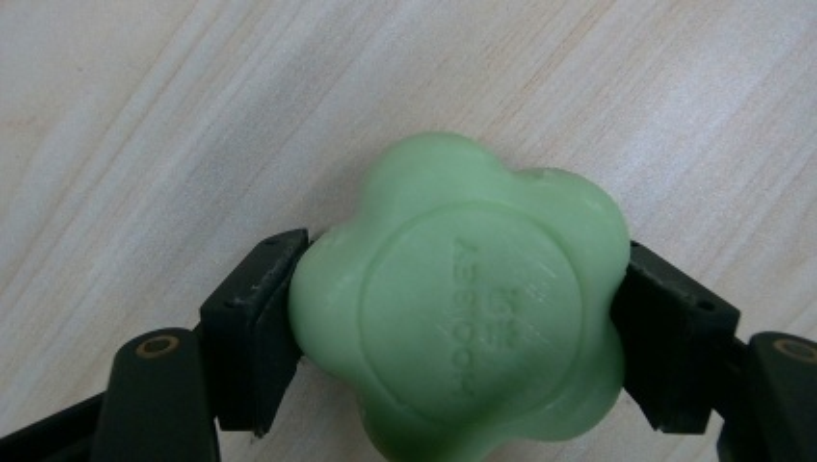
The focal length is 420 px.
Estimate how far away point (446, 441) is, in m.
0.068
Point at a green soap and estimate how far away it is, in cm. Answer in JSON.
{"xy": [451, 291], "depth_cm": 6.5}
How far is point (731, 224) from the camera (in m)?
0.107
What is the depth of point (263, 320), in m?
0.067
